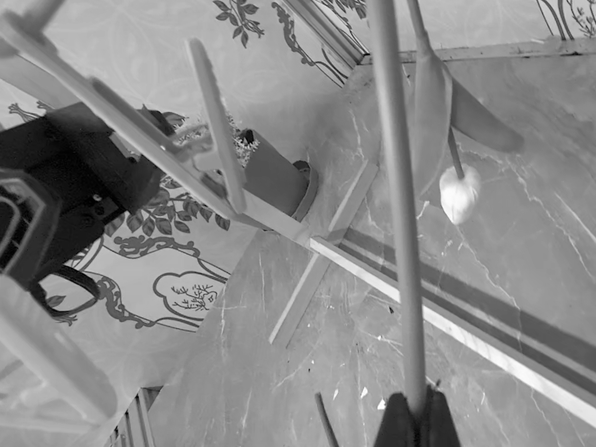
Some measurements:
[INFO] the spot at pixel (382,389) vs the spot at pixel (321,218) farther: the spot at pixel (321,218)
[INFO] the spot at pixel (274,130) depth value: 32.6 in
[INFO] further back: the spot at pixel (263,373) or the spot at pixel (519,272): the spot at pixel (263,373)
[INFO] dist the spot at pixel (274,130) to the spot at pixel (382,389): 21.9 in
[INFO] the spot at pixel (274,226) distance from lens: 20.7 in
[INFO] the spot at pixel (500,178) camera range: 15.3 in
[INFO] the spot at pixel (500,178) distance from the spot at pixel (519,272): 4.3 in
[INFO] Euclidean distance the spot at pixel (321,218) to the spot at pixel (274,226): 5.1 in
